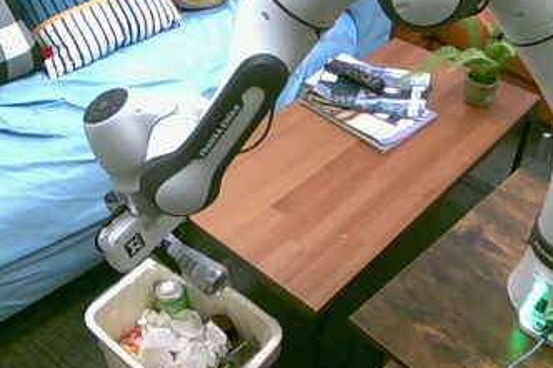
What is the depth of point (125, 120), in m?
0.86
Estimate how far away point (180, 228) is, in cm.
104.3
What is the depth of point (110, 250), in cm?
94.1
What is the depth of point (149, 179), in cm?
81.7
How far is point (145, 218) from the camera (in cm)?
96.9
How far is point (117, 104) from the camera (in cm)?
86.2
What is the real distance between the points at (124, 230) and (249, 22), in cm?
37.4
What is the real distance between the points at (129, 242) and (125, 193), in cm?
8.2
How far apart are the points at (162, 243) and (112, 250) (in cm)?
10.0
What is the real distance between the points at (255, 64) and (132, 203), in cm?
31.6
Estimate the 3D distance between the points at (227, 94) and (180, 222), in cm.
34.8
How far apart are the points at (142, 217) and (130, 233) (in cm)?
2.8
